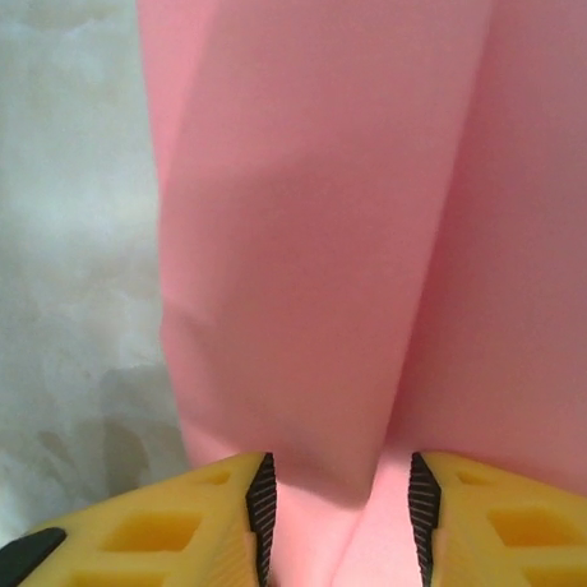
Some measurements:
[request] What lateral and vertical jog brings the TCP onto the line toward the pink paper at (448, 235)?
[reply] Right by 0.6 inches; up by 1.8 inches.
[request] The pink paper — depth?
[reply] 3.1 inches.
